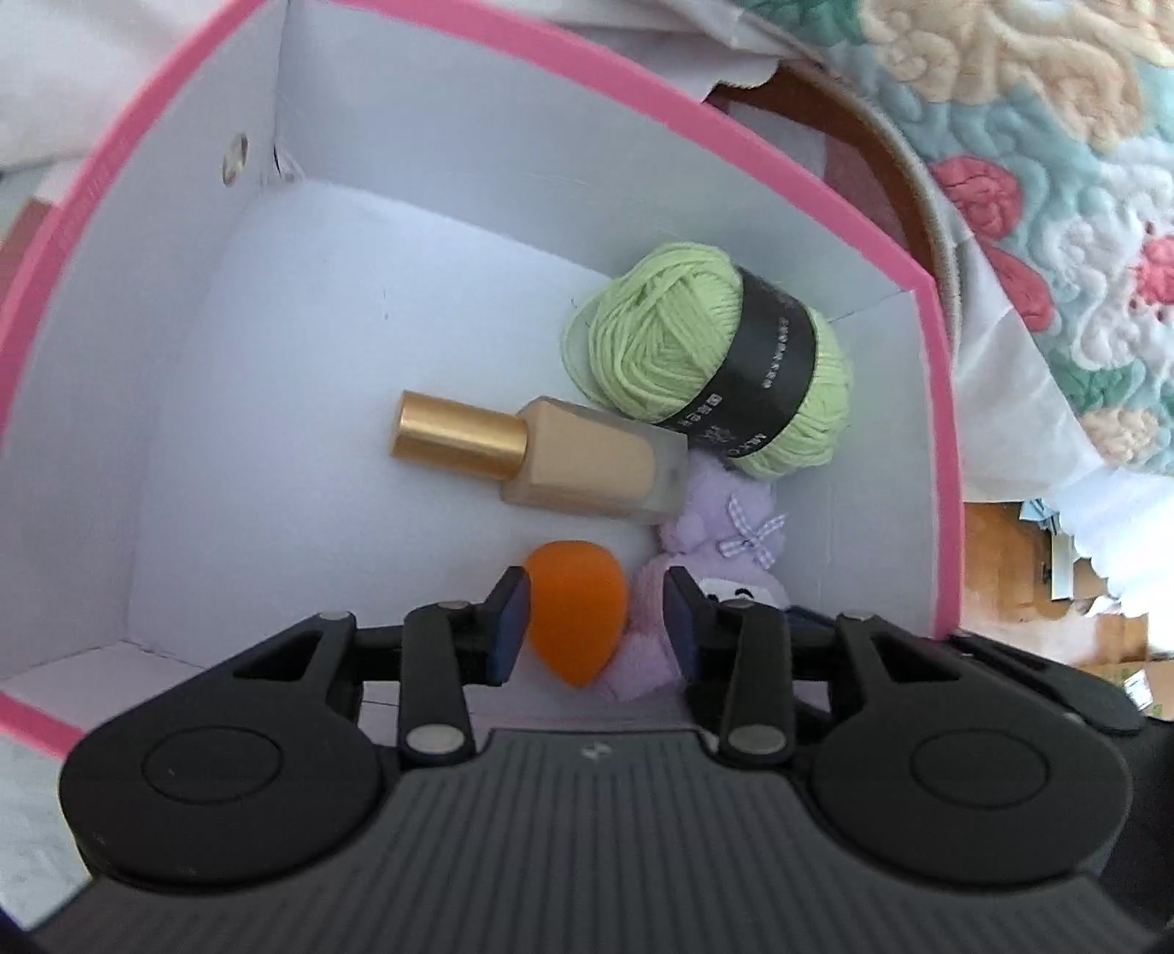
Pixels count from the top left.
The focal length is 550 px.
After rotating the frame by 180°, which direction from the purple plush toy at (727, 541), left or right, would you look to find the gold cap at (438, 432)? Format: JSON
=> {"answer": "right"}
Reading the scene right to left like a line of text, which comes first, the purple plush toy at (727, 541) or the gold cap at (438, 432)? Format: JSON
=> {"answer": "the purple plush toy"}
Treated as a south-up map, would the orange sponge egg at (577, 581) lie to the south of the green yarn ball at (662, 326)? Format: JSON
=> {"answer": "no"}
